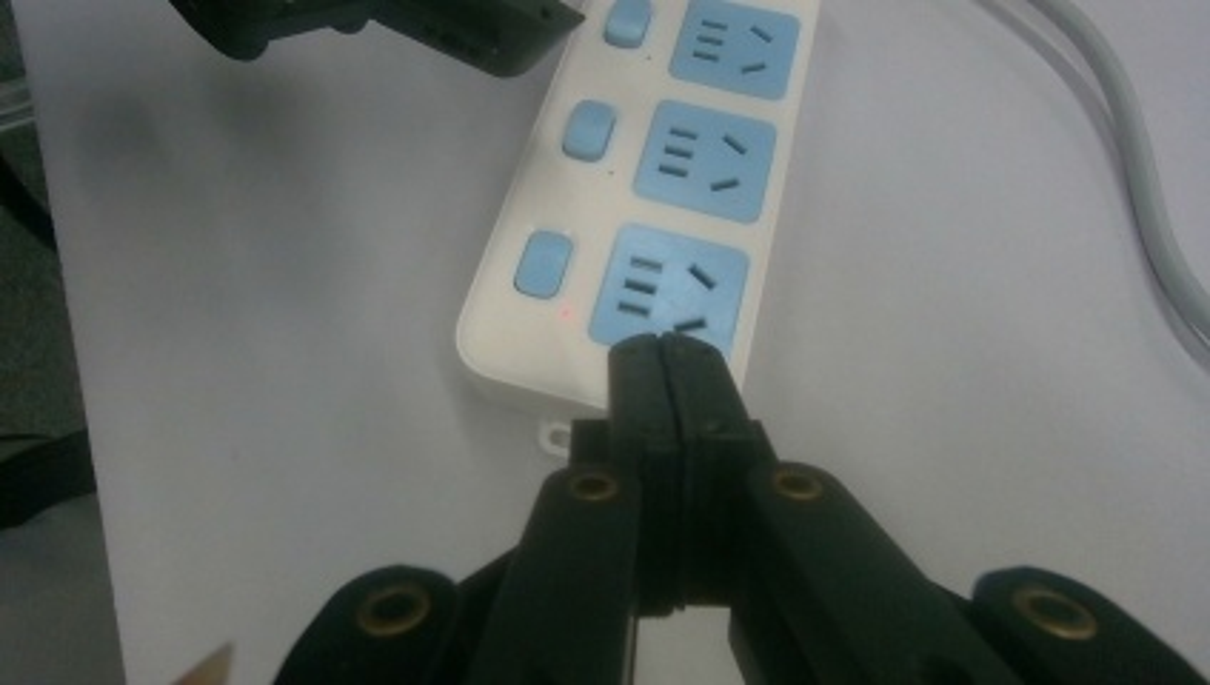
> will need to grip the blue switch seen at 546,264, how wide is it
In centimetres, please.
roughly 1.2 centimetres
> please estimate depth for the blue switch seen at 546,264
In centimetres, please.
The depth is 15.5 centimetres.
